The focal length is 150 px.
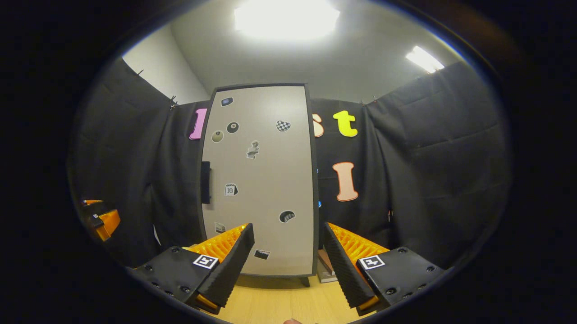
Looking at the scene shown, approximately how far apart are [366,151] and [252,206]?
875 mm

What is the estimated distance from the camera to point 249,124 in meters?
0.445

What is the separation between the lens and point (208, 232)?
379 millimetres

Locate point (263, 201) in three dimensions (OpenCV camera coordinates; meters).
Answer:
(-0.072, 0.121, 0.400)

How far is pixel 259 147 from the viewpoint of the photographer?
1.409 ft

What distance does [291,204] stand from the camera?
396mm

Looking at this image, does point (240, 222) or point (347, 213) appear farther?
point (347, 213)

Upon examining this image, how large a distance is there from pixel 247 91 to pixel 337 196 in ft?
2.941

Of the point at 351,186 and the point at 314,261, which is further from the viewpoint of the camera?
the point at 351,186

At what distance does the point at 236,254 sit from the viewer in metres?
0.086

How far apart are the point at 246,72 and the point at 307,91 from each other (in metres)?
2.190

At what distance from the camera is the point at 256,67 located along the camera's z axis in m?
1.791

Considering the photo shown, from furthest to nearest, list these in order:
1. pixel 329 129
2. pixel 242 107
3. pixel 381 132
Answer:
pixel 329 129 > pixel 381 132 > pixel 242 107

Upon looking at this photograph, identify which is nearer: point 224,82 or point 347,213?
point 347,213

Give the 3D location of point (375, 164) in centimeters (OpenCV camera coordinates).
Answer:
(57.5, -0.2, 82.5)

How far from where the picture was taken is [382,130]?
790 millimetres

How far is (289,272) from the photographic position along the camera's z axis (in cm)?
34.9

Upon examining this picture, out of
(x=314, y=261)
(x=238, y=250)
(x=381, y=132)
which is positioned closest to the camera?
(x=238, y=250)

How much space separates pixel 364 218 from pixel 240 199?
0.808 m

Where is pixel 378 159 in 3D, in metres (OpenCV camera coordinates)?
(0.587, -0.035, 0.807)

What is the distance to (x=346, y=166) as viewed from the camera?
96.7 cm

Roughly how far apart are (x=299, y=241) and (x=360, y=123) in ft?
3.507

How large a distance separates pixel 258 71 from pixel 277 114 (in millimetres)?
2217
